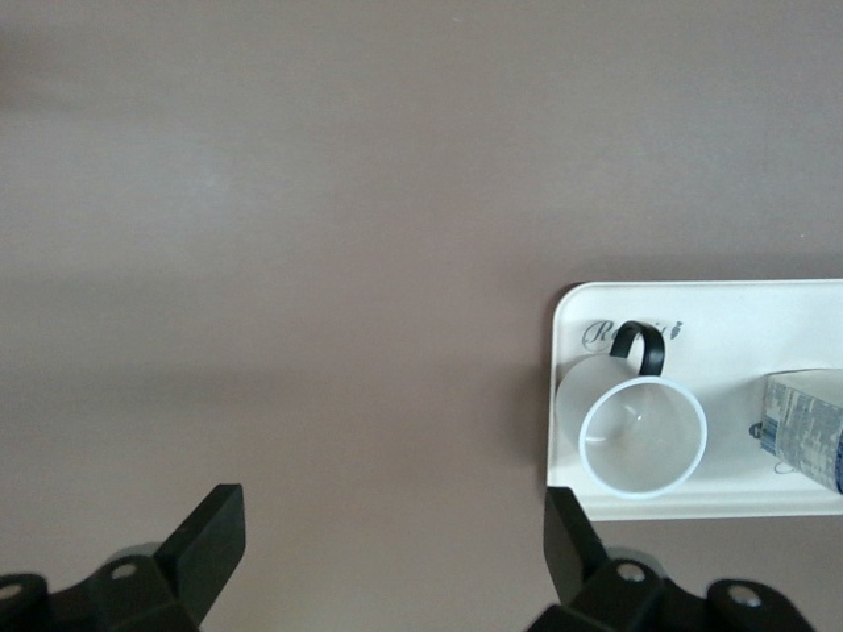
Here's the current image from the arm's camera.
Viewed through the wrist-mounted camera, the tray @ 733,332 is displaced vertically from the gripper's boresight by 2.8 centimeters up.
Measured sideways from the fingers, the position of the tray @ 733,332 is 27.9 centimeters to the right.
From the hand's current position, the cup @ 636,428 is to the right.
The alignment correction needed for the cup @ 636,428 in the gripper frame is 19.7 centimeters to the right and 5.8 centimeters down.
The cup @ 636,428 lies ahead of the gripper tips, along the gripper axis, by 28.2 centimeters.
